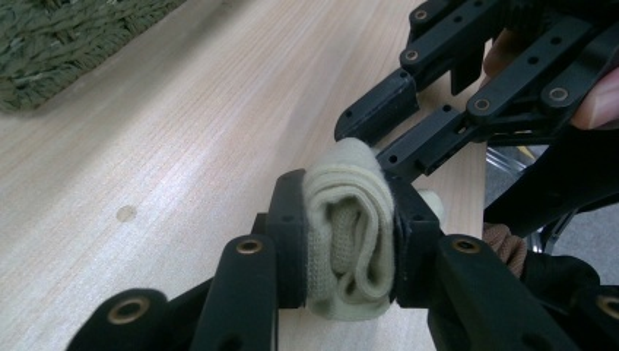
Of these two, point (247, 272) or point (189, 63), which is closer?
point (247, 272)

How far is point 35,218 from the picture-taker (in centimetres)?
10.1

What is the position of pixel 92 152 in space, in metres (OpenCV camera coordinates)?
(-0.080, -0.008, 0.117)

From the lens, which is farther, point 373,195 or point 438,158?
point 438,158

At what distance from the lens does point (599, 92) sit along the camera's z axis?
108 mm

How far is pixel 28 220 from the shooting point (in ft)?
0.329

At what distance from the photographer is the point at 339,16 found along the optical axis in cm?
21.6

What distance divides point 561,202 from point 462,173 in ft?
0.746

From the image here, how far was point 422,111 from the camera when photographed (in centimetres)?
19.7

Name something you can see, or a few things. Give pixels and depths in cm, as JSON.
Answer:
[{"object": "pale cream sock", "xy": [349, 234], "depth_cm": 7.8}]

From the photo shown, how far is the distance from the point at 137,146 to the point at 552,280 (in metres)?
0.291

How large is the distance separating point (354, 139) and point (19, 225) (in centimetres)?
11.2

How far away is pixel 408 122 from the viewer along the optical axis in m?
0.188

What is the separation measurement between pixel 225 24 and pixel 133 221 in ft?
0.390

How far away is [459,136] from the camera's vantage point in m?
0.115

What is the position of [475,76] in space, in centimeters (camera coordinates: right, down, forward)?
(8.9, -5.2, 16.8)

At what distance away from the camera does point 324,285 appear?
79 millimetres

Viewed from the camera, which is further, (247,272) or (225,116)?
(225,116)
